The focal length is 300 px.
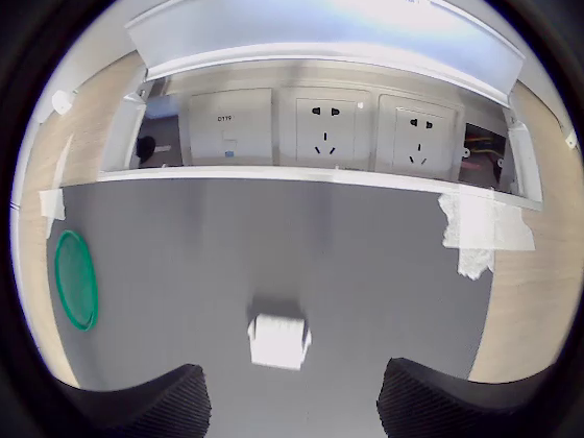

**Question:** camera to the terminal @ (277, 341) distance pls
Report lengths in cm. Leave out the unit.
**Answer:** 12.9

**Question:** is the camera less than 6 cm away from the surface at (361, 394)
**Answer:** No

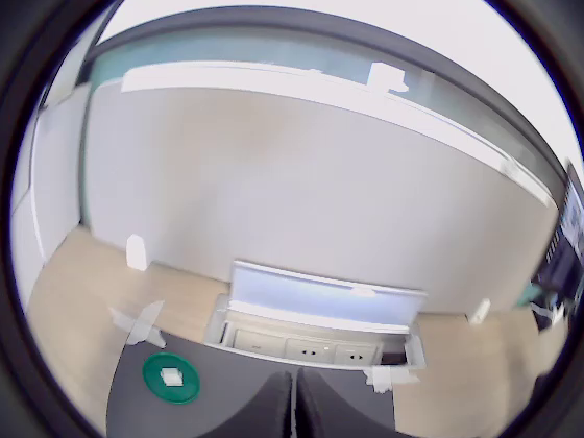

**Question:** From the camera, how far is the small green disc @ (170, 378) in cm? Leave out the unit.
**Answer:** 27.7

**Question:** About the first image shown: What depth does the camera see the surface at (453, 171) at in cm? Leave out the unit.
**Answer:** 26.0

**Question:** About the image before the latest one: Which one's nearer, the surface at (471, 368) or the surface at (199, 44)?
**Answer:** surface at (471, 368)

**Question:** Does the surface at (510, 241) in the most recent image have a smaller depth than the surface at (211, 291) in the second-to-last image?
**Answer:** No

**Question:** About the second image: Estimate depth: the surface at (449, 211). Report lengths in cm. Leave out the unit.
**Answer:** 35.8

